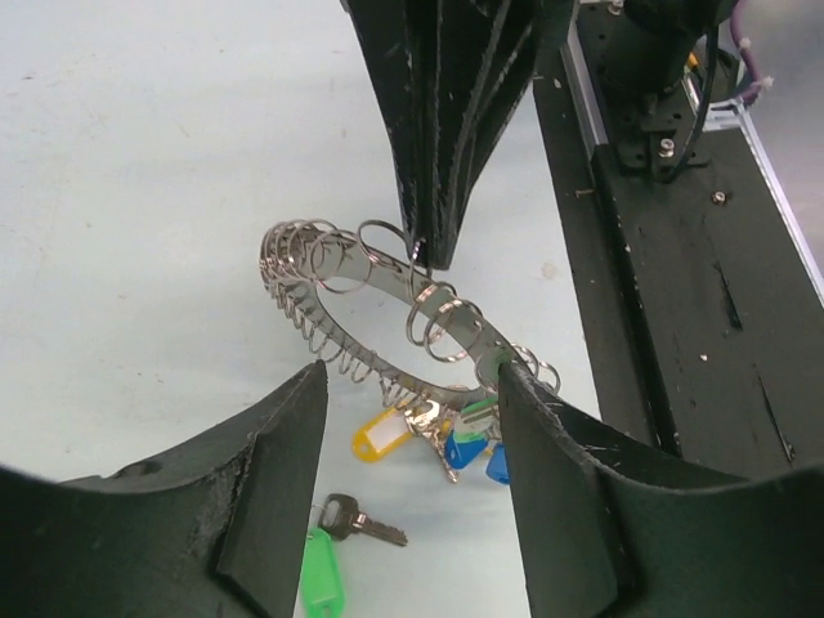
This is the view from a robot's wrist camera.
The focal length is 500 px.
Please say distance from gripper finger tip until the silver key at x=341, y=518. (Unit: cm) 17.7 centimetres.
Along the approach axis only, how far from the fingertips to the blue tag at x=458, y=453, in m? 0.037 metres.
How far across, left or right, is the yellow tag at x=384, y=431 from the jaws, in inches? Left 0.7 inches.
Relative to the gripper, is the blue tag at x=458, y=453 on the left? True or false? False.
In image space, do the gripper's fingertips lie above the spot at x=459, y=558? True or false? True.
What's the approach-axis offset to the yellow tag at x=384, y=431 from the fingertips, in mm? 58 millimetres.
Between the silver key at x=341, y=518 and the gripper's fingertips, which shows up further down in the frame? The silver key at x=341, y=518.
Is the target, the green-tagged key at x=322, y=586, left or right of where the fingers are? Left.
